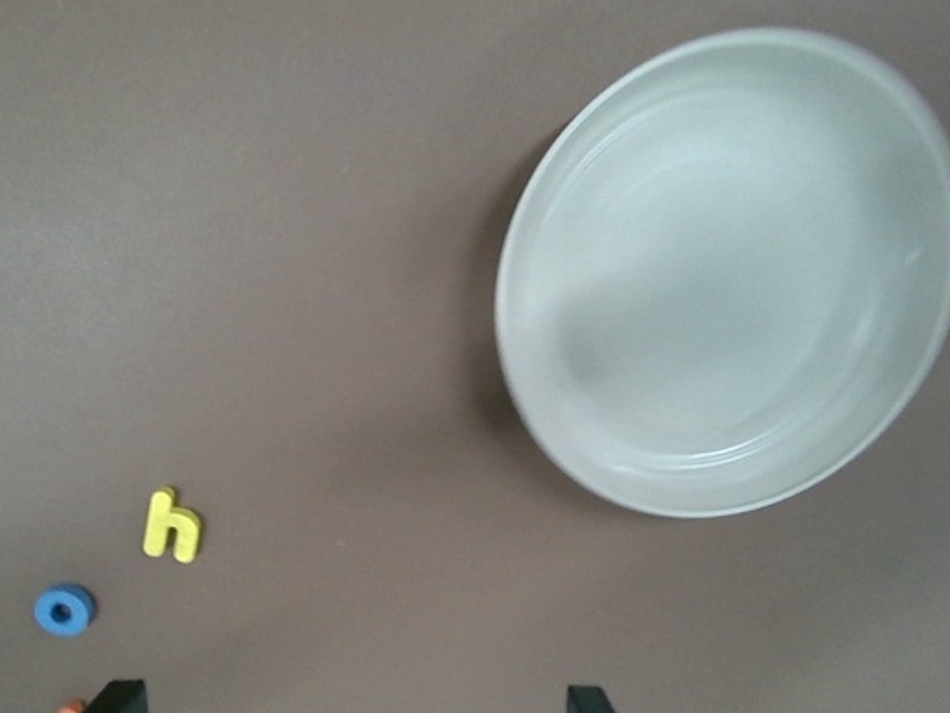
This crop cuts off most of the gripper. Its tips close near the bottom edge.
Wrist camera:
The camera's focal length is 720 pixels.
fingertip distance (the plate located at (733,262)): 25.4 centimeters.
